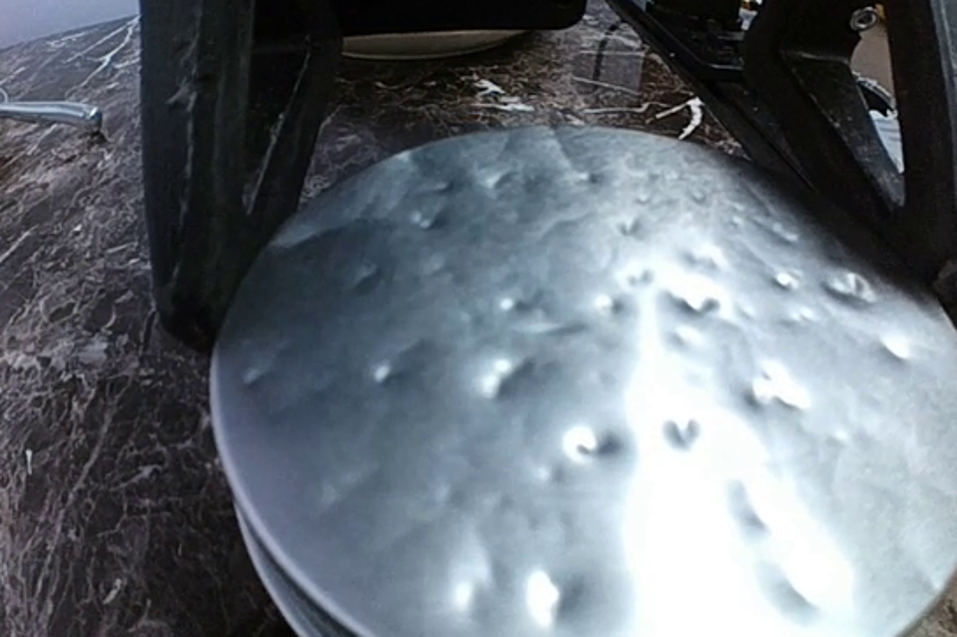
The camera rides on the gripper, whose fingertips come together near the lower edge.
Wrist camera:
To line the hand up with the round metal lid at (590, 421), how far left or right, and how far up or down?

Right 3 millimeters / up 59 millimeters.

